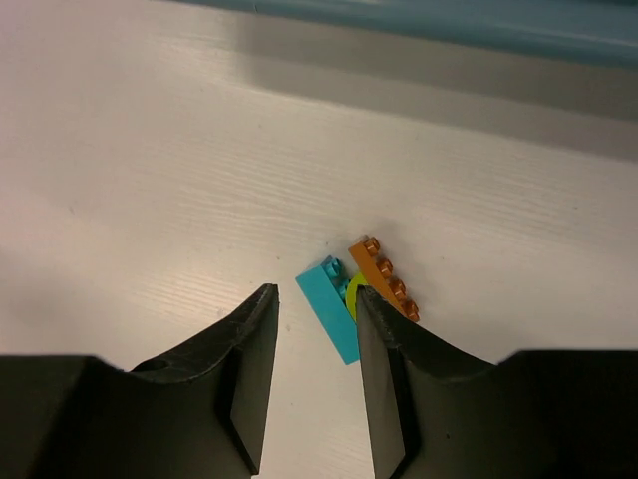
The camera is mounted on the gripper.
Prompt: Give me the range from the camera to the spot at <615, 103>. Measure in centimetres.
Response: 21.8 cm

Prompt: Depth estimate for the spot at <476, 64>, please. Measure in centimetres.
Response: 23.0 cm

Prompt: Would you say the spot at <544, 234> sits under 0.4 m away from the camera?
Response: yes

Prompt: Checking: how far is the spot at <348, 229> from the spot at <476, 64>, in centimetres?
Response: 12.5 cm

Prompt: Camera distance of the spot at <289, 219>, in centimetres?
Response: 26.8 cm

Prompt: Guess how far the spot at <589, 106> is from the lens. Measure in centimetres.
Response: 22.0 cm

